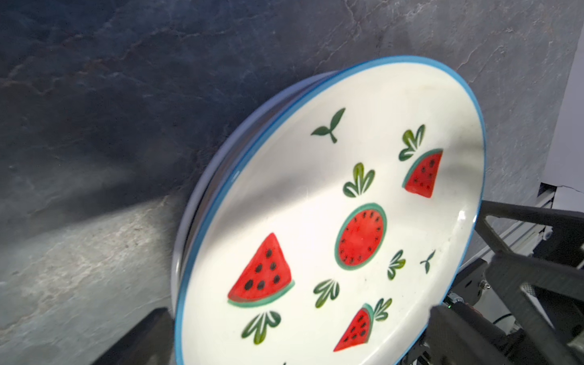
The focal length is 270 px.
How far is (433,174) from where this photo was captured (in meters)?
0.181

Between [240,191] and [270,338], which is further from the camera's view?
[270,338]

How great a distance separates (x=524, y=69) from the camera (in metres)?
0.280

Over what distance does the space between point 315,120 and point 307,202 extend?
0.041m

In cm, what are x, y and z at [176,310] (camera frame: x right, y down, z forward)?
(-4.2, 4.3, 10.0)

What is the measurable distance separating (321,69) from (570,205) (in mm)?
529

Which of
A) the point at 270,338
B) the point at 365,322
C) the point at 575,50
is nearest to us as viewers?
the point at 270,338

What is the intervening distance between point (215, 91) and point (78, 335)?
0.130 m

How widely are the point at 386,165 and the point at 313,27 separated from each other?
8.4 centimetres

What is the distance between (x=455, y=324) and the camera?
0.083 metres

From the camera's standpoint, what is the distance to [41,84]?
3.94 inches

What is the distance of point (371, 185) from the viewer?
0.160m

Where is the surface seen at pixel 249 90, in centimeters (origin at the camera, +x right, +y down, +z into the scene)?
(-2.2, -4.5, 14.0)

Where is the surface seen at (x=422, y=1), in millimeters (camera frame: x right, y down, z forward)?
(89, -116, 180)

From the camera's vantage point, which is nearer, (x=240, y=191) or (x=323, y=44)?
(x=240, y=191)

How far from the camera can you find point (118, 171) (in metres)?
0.122

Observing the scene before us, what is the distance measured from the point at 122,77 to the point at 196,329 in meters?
0.102

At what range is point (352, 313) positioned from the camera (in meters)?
0.186

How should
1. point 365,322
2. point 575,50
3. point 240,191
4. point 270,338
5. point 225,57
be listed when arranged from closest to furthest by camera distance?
1. point 240,191
2. point 225,57
3. point 270,338
4. point 365,322
5. point 575,50

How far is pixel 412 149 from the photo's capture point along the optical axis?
16.3cm

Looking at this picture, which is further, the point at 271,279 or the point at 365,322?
the point at 365,322

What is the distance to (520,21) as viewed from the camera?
24.9cm

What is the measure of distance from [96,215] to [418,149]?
173 mm
